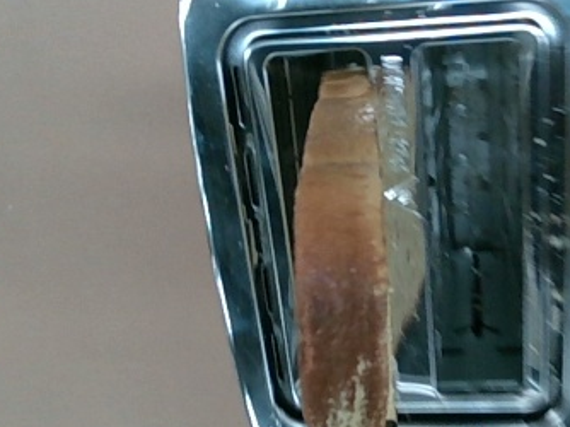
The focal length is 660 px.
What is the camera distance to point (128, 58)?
437 mm

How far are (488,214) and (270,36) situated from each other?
0.101 m

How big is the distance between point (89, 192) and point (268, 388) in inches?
10.03

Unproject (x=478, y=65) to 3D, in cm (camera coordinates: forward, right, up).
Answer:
(21.9, 6.6, 5.1)

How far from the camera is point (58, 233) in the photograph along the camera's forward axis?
1.621 feet

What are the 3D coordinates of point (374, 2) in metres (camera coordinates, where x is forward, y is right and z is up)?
(0.211, 0.029, 0.068)

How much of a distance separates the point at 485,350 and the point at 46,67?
0.339m

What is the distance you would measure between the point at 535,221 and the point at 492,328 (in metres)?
0.051

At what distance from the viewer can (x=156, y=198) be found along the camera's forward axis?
0.466 m

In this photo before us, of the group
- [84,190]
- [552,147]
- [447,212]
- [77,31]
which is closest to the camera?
[552,147]

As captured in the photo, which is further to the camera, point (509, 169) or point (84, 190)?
point (84, 190)

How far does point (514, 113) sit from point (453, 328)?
0.089m

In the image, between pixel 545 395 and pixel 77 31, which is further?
pixel 77 31

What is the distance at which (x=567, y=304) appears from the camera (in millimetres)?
234

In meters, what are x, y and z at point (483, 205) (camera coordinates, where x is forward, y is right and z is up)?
(0.238, 0.074, 0.003)

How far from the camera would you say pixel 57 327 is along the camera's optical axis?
52.2cm

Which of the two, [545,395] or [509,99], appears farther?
[545,395]

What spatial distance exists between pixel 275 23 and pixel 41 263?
1.128ft

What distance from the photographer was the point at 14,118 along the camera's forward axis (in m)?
0.472

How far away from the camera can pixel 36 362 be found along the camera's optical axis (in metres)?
0.539

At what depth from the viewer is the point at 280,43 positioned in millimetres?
226

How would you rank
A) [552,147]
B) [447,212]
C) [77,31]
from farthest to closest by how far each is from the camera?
[77,31], [447,212], [552,147]

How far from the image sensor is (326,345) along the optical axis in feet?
0.427
